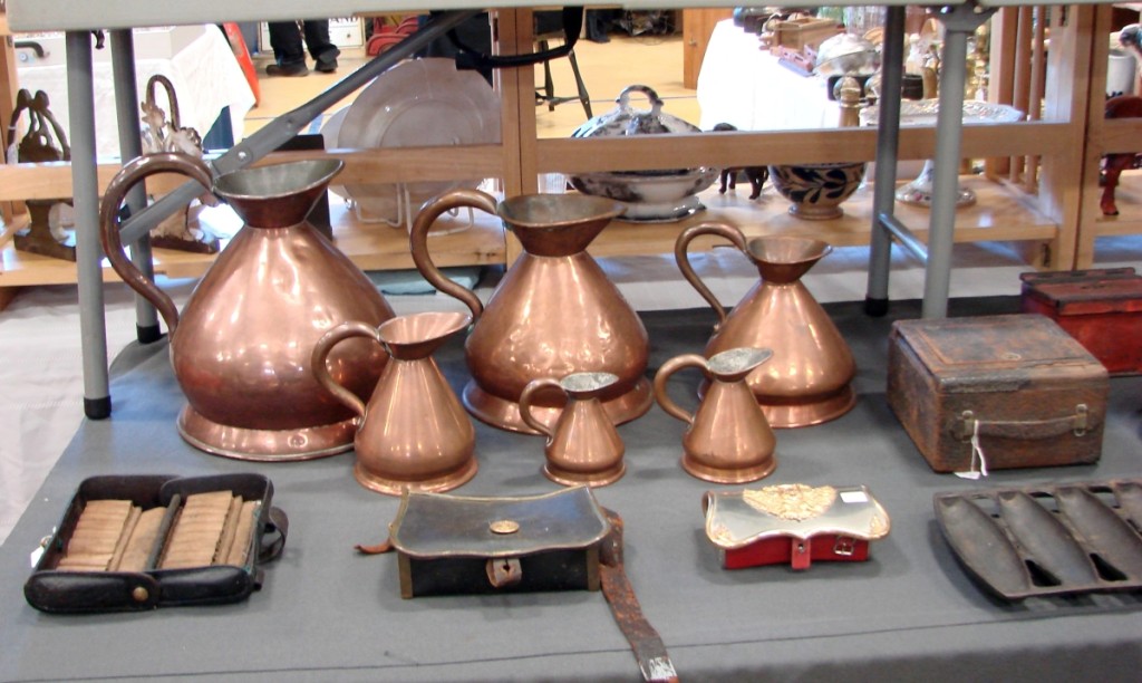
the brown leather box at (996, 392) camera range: 5.7 feet
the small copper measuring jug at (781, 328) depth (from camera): 6.0 feet
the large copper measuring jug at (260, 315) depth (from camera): 5.8 feet
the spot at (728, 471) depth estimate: 5.7 feet
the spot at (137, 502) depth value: 5.7 feet
